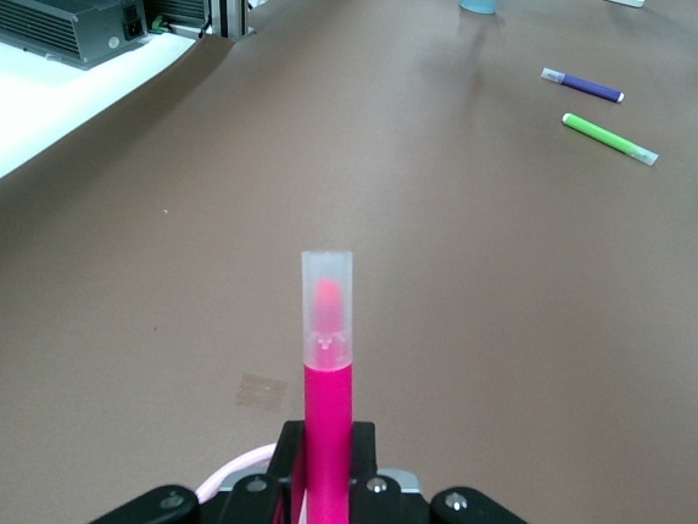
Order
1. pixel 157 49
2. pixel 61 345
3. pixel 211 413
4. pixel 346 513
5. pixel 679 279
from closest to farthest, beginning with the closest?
pixel 346 513 < pixel 211 413 < pixel 61 345 < pixel 679 279 < pixel 157 49

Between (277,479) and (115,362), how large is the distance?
0.22 meters

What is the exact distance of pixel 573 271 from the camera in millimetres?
423

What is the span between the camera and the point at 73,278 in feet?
1.13

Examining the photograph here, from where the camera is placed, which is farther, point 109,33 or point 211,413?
point 109,33

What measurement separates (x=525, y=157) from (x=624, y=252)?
171mm

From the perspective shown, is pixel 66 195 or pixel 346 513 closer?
pixel 346 513

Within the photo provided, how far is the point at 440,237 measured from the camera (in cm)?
43.3

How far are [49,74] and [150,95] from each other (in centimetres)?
12.2

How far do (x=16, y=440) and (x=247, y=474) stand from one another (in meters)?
0.21

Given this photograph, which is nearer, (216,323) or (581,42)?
(216,323)

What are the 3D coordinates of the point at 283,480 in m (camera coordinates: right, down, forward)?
(-0.017, 0.058, 0.124)

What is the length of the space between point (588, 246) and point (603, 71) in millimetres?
552

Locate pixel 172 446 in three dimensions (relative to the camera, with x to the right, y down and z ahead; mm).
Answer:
(-100, 104, 265)

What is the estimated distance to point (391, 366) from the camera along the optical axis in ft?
1.06

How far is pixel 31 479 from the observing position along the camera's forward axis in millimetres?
243

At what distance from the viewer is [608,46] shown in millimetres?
952

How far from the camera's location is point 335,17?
0.84m

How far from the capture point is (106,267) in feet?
1.16

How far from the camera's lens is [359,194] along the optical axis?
464 millimetres

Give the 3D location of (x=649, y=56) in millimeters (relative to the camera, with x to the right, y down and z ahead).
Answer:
(607, -414, 942)

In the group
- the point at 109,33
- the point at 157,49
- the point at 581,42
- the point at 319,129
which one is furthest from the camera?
the point at 581,42

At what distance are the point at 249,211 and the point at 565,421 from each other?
0.30m
